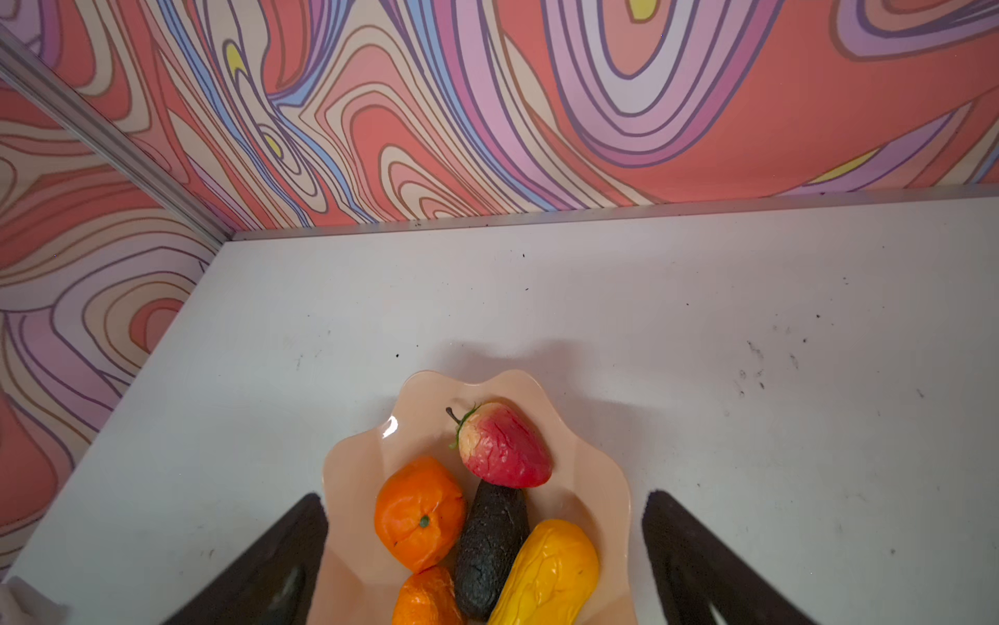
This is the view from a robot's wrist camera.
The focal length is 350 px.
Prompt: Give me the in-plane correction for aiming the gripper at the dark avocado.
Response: 1.4 cm right / 15.7 cm down.

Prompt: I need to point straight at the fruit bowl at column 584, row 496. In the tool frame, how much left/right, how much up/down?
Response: 7.8 cm right / 14.2 cm down.

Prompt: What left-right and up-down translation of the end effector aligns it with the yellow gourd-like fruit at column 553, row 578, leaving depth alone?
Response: 4.7 cm right / 14.8 cm down.

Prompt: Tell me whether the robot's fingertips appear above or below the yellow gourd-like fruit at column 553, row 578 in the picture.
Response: Above.

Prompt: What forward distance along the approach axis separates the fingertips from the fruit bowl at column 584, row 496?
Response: 10.9 cm.

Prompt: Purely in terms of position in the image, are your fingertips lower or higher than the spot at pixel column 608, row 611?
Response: Higher.

